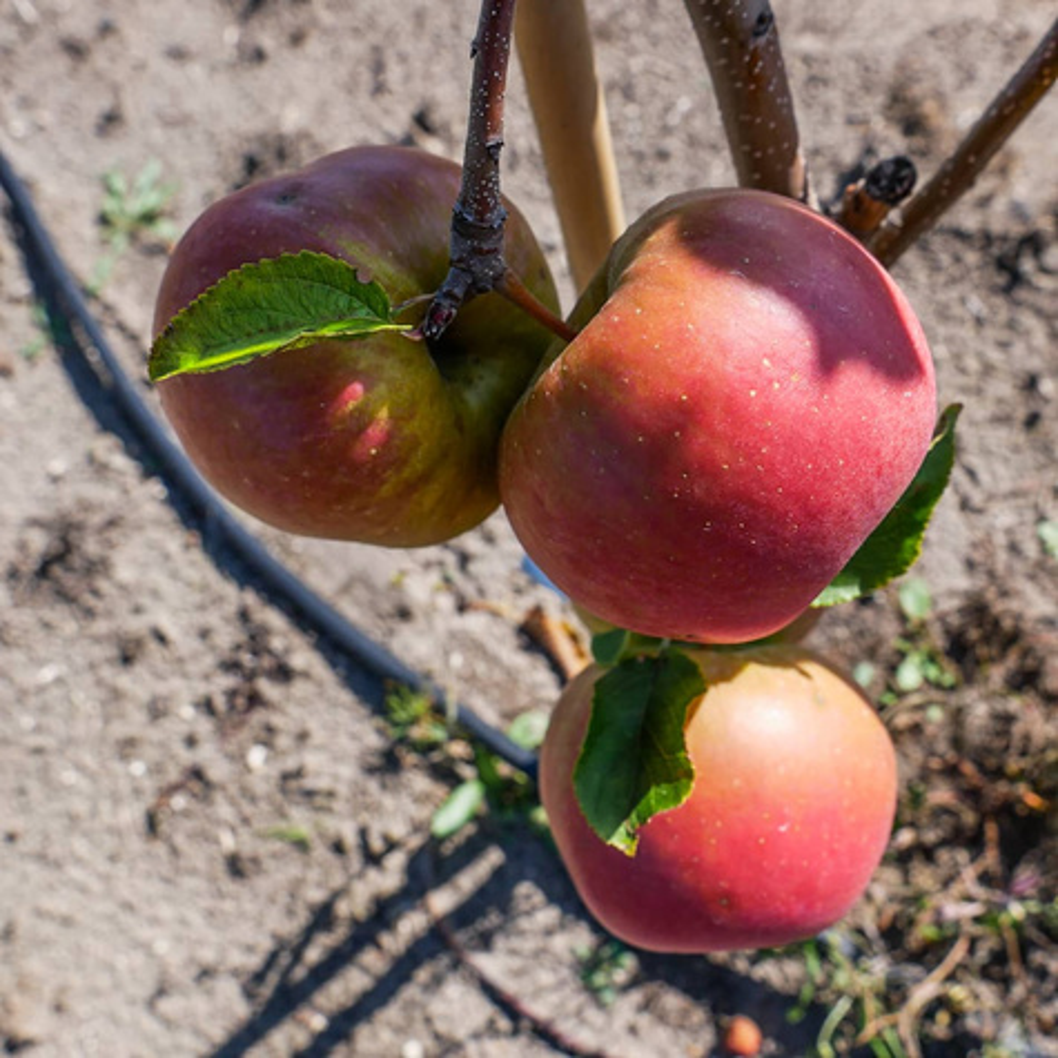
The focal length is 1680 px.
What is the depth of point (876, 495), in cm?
31.6
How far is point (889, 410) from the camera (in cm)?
31.1
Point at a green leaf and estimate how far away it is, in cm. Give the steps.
Pixel: (270, 315)
Edge pixels: (152, 348), (379, 286)
Apparent size = sqrt((379 - 152)^2 + (348 - 286)^2) = 235 px
Real size ≈ 4.0 cm
Distance = focal length * real size / apparent size = 1680 * 4.0 / 235 = 28.6 cm
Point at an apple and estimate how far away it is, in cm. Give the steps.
Pixel: (718, 422)
Edge pixels: (598, 613), (843, 234)
Apparent size = sqrt((843 - 598)^2 + (613 - 234)^2) = 451 px
Real size ≈ 8.2 cm
Distance = focal length * real size / apparent size = 1680 * 8.2 / 451 = 30.5 cm
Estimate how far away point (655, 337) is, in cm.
30.1
